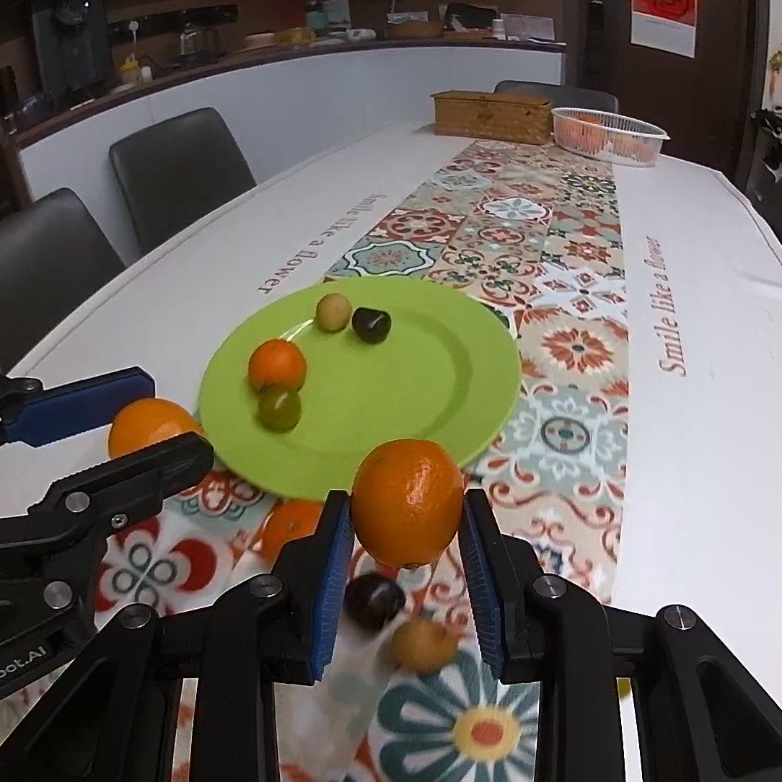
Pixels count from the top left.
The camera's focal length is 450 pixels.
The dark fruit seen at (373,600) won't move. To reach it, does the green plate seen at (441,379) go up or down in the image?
down
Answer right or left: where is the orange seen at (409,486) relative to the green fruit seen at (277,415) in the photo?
right
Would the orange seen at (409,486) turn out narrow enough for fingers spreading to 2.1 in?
yes
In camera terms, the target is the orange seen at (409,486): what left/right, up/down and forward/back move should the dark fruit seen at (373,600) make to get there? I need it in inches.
1 in to the right, 3 in up, 3 in back
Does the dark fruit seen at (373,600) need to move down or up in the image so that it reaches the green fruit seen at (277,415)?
up
